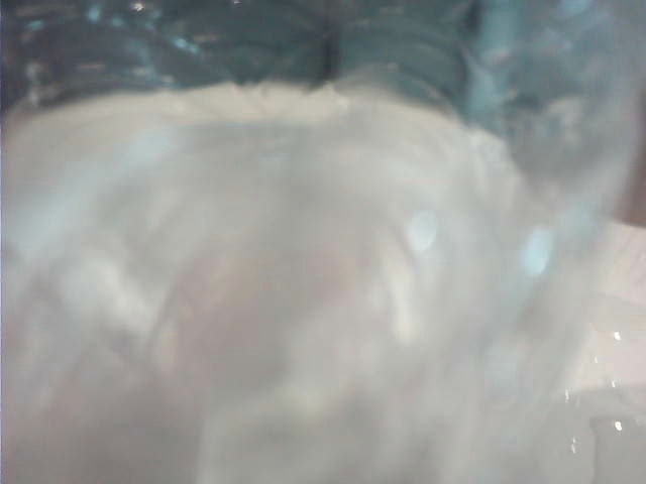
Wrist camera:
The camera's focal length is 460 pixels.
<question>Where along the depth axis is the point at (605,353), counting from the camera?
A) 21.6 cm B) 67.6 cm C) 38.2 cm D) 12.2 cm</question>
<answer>A)</answer>
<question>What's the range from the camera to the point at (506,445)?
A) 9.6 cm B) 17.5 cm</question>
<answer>B)</answer>
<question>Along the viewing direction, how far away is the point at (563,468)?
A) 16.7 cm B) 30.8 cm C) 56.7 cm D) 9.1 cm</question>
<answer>A)</answer>
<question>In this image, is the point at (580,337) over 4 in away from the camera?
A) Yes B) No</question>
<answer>A)</answer>
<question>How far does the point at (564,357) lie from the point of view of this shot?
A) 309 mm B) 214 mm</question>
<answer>B)</answer>
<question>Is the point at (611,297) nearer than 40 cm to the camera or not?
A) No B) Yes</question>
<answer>B)</answer>
